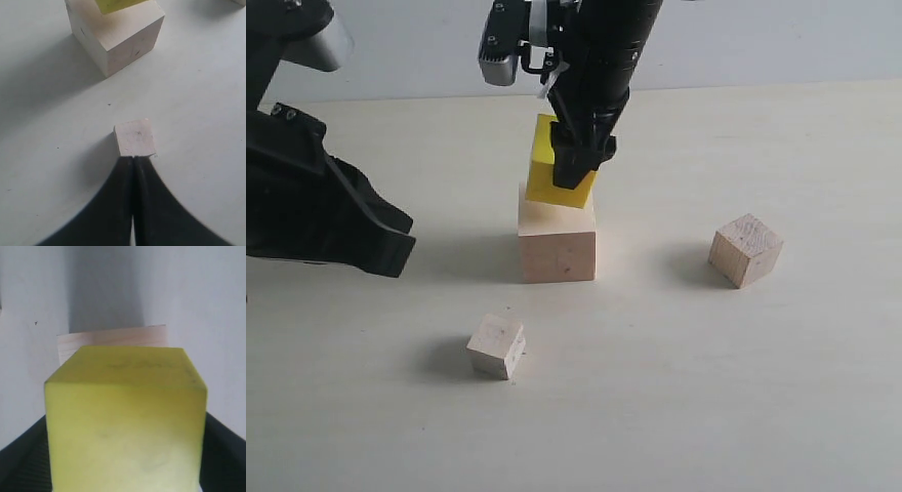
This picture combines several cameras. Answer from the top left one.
| gap fingertips the small cube seen at (135,138) | 7.0 in. |
